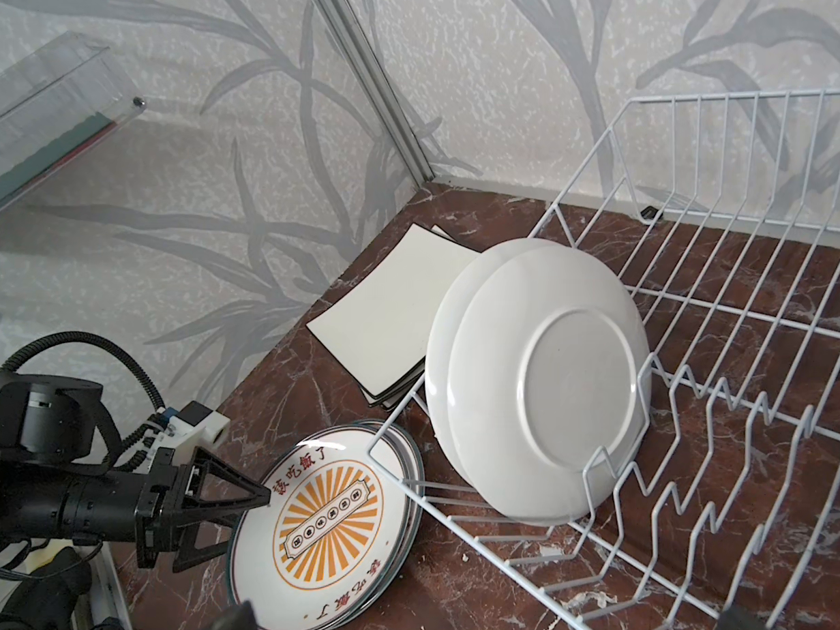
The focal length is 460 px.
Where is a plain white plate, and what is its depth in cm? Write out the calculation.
Position in the image: (551, 345)
Endpoints: (506, 515), (589, 256)
Apparent span = sqrt((589 - 506)^2 + (515 - 256)^2) = 272 px
Real span: about 19.0 cm
Distance = focal length * real span / apparent span = 460 * 19.0 / 272 = 32.1 cm
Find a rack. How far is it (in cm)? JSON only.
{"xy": [837, 282], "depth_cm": 41.3}
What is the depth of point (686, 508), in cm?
35.9
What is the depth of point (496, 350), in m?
0.31
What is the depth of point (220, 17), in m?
0.61
